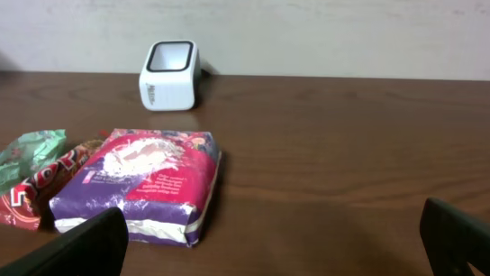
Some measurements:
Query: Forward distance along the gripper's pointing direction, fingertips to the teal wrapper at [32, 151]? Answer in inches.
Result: 9.0 in
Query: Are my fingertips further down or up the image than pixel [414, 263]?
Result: up
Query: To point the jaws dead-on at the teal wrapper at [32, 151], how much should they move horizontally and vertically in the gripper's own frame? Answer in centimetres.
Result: 28.5 cm to the left, then 10.4 cm down
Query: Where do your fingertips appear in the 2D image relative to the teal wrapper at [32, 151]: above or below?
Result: below
